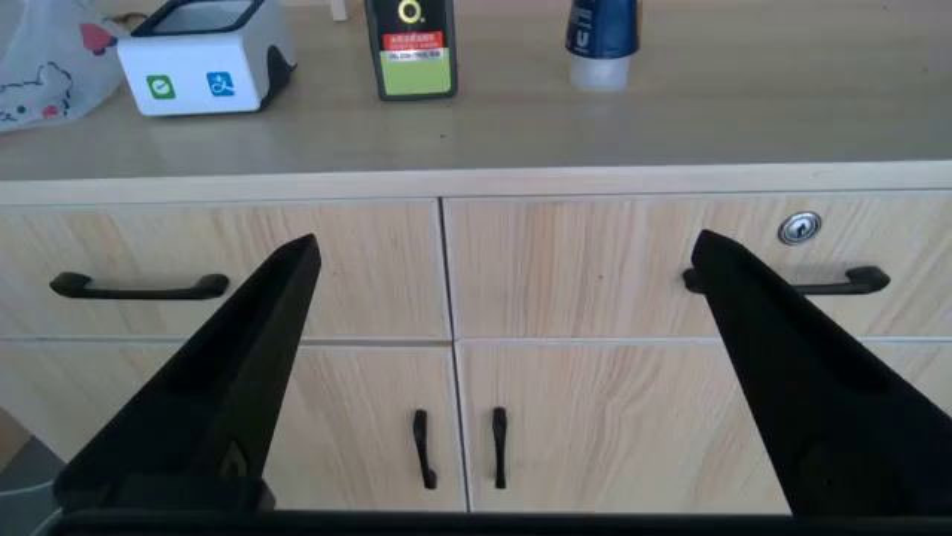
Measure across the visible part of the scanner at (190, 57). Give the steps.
Actual span ≈ 13.1 cm
Edge pixels: (120, 61), (294, 52)
Span in the image = sqrt((294 - 120)^2 + (61 - 52)^2) = 174 px
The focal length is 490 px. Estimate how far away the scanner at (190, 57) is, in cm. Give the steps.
Distance = focal length * actual span / span in the image = 490 * 13.1 / 174 = 36.9 cm
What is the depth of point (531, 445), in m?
0.506
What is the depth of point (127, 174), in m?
0.299
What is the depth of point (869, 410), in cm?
7.1
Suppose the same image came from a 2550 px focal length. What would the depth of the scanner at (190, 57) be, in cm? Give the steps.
Distance = focal length * actual span / span in the image = 2550 * 13.1 / 174 = 192.0 cm
